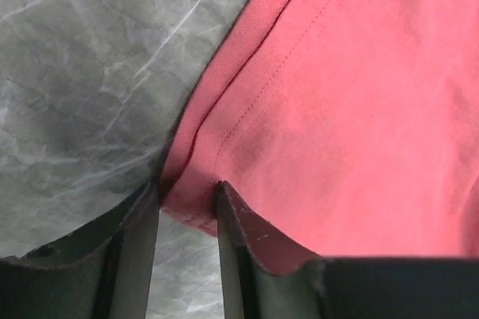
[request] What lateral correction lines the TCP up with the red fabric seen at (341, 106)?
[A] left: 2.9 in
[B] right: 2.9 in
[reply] [B]
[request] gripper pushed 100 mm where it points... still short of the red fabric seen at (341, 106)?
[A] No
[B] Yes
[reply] [A]
